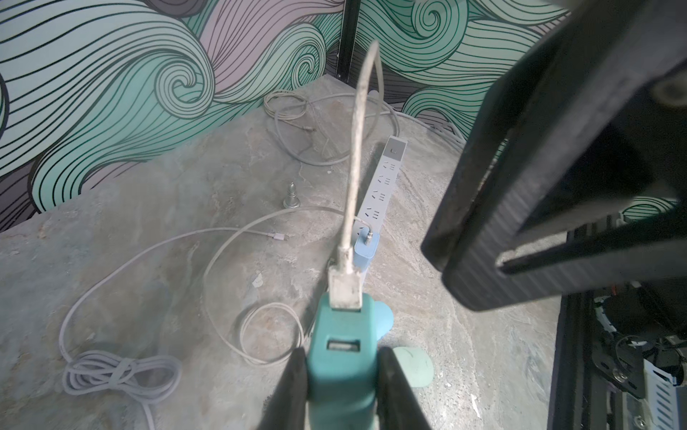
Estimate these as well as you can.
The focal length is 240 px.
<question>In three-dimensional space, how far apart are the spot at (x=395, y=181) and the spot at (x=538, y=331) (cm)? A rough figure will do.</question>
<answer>approx 33 cm</answer>
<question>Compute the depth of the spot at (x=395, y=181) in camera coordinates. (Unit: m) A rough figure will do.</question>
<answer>That's 0.51 m.</answer>
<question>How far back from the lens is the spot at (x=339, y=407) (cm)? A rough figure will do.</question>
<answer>Maybe 7 cm.</answer>
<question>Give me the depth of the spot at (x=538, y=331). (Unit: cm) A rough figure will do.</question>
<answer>The depth is 37 cm.</answer>
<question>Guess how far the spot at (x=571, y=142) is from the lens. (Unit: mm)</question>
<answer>It's about 53 mm away.</answer>
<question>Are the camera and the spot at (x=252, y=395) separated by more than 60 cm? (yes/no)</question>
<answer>No.</answer>
